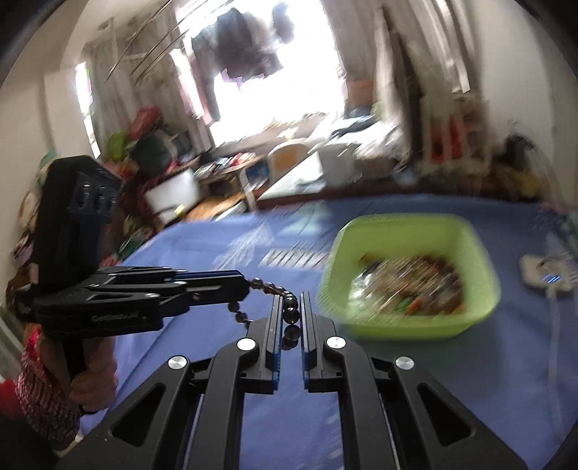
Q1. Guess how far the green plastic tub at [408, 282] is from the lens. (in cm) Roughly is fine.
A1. 23

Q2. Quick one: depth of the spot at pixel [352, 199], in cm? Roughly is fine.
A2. 44

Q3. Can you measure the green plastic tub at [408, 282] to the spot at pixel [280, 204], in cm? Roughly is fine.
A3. 38

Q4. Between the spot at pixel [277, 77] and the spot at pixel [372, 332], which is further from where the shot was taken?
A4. spot at pixel [277, 77]

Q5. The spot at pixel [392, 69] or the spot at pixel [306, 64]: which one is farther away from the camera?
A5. spot at pixel [306, 64]

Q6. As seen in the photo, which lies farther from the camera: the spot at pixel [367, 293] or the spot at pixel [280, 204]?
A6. spot at pixel [280, 204]

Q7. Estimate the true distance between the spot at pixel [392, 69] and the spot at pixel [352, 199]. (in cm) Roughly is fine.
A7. 31

